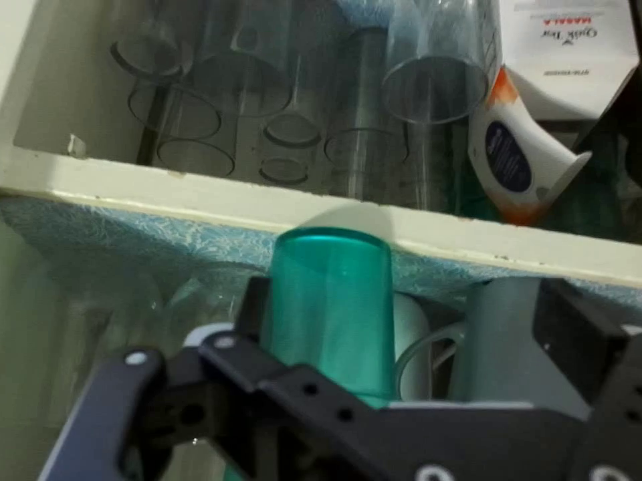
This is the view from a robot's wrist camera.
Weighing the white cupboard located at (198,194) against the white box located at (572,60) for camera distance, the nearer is the white cupboard.
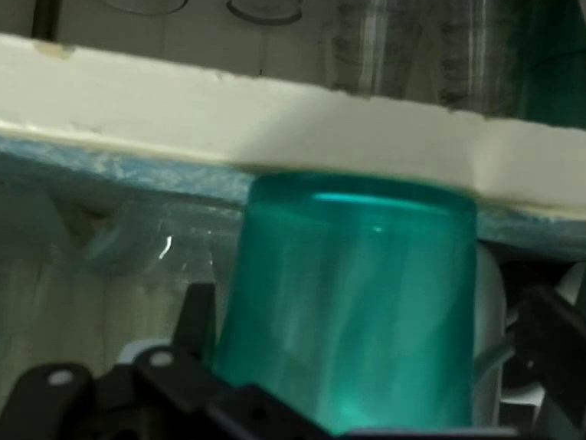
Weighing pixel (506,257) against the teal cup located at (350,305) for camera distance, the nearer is the teal cup located at (350,305).
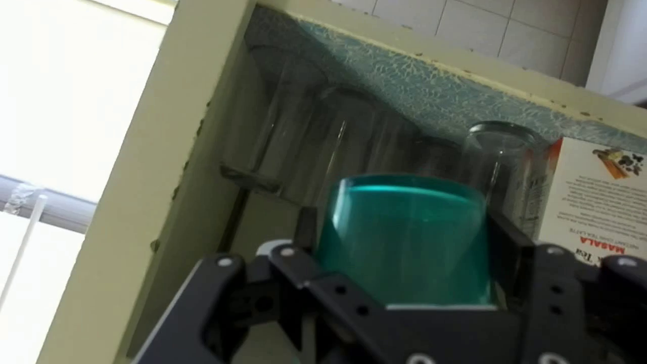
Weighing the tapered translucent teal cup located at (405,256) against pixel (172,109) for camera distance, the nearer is the tapered translucent teal cup located at (405,256).
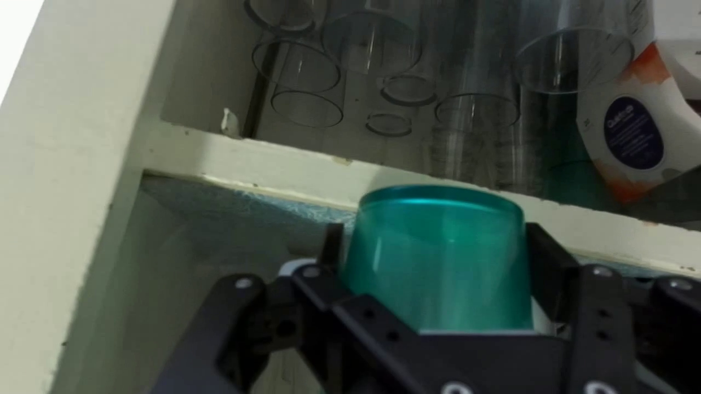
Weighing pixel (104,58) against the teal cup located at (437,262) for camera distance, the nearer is the teal cup located at (437,262).
